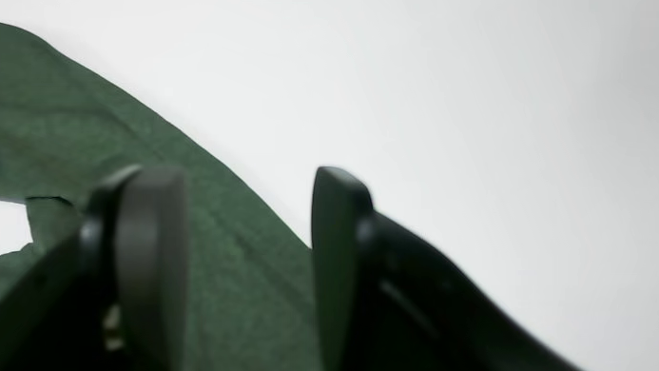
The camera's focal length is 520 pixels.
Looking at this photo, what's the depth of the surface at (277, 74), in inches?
Approximately 11.2 inches.
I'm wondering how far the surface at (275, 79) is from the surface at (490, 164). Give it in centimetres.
About 12.0 centimetres apart.
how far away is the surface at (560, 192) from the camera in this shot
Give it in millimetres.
I'd say 219 millimetres.
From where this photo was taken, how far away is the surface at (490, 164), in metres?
0.232 metres, roughly.
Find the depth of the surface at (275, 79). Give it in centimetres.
About 28.3 centimetres.
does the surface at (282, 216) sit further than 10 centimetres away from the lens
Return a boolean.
true
